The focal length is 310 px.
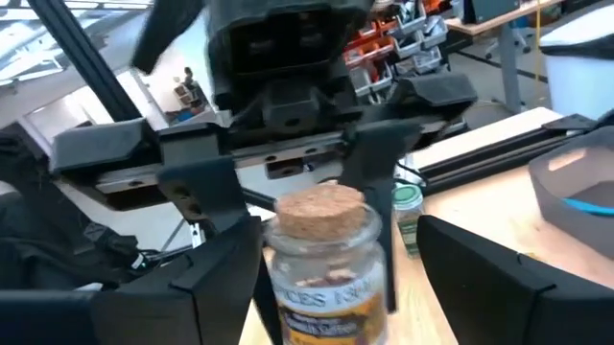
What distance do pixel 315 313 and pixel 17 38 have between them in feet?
19.078

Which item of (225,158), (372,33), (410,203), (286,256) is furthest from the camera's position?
(372,33)

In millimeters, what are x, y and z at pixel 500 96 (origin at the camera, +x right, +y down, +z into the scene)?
(1586, -647, 2547)

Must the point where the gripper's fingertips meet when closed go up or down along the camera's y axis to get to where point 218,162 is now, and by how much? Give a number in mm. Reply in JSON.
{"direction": "up", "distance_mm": 23}

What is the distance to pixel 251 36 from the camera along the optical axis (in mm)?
110

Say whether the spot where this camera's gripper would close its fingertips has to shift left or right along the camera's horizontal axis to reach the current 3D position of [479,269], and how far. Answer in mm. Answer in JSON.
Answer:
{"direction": "right", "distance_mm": 30}

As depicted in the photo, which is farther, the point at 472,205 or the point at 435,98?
the point at 472,205

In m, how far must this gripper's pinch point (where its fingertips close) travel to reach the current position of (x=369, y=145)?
0.041

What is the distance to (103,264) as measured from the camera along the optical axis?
0.706 metres

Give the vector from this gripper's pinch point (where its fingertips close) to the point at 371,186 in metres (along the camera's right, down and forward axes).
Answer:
(0.017, -0.013, 0.026)

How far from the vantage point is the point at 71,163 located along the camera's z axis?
109 millimetres

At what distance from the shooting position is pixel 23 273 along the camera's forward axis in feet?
3.077

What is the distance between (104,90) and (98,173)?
47.9cm

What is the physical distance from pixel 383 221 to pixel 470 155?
54.4cm

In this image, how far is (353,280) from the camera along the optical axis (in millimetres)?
94

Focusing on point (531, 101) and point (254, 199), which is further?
point (531, 101)

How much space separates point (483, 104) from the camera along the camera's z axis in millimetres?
2547

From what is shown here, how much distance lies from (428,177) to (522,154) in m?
0.160

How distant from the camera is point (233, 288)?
0.079 m

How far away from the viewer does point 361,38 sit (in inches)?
78.58

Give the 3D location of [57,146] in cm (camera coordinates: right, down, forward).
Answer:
(-9.0, -1.0, 11.1)

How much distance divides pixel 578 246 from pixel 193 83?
476.2 cm

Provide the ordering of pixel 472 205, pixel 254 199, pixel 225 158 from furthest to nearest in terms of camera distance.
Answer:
1. pixel 254 199
2. pixel 472 205
3. pixel 225 158

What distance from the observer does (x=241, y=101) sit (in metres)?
0.135

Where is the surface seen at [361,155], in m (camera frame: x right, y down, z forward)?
(0.022, -0.008, 0.132)

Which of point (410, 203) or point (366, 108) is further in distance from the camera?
point (410, 203)

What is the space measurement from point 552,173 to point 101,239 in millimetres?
858
